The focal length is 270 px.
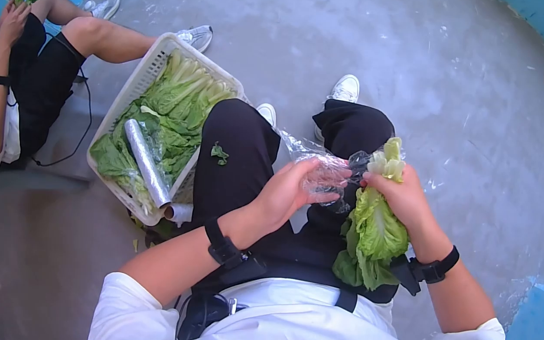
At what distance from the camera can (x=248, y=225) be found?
0.361 m

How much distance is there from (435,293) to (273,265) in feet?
0.899

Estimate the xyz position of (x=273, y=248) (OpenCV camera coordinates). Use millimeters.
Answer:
(0, 144, 480)

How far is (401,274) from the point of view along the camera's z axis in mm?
380

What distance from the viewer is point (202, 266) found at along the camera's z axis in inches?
13.89

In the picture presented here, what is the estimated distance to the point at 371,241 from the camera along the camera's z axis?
38.5 cm

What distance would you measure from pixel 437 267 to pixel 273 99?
2.851 ft

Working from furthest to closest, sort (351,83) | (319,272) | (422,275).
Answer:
(351,83), (319,272), (422,275)

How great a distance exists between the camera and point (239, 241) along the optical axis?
14.29 inches

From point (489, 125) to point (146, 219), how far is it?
151.4 centimetres

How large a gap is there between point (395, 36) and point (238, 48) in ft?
2.264

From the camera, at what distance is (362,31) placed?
3.196 feet

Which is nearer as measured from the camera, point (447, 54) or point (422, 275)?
point (422, 275)

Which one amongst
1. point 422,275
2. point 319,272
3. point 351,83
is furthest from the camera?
point 351,83

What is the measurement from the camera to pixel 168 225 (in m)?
0.970

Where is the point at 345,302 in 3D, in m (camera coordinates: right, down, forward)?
(0.110, 0.219, 0.385)

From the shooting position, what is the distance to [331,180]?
404mm

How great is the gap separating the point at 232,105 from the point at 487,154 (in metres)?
1.202

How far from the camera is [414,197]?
0.347 meters

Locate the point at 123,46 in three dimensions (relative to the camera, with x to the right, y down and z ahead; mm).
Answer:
(-474, -354, 666)

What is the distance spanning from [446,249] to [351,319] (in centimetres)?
17.2

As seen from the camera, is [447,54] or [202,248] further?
[447,54]
